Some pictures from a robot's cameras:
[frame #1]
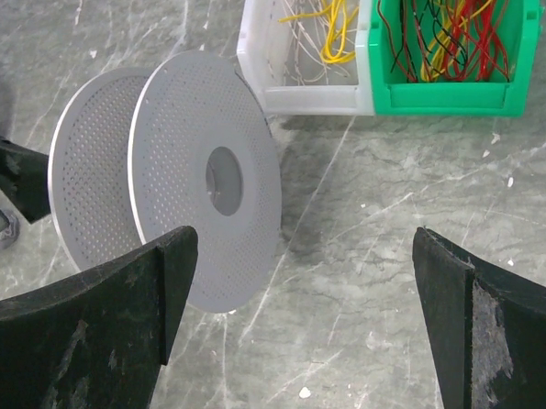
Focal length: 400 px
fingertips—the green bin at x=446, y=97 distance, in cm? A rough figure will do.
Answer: 23 cm
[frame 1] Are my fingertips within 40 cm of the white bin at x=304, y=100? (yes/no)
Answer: yes
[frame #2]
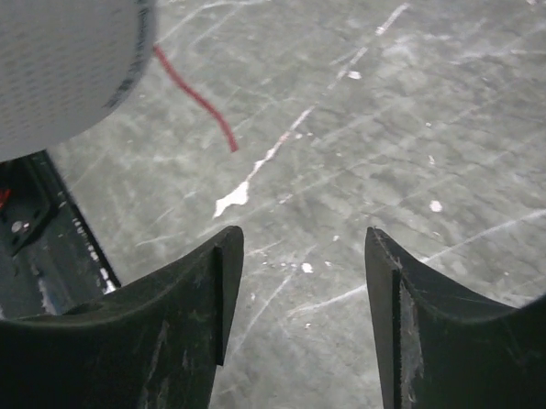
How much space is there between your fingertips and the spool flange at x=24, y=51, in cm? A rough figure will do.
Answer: 11 cm
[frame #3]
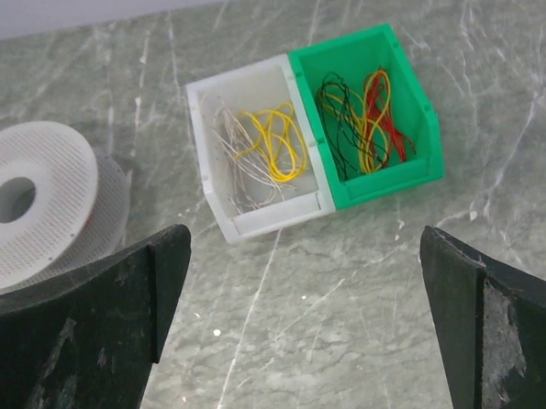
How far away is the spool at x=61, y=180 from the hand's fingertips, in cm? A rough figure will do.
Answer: 40 cm
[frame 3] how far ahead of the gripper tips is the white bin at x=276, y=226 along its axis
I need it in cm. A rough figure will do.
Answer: 16 cm
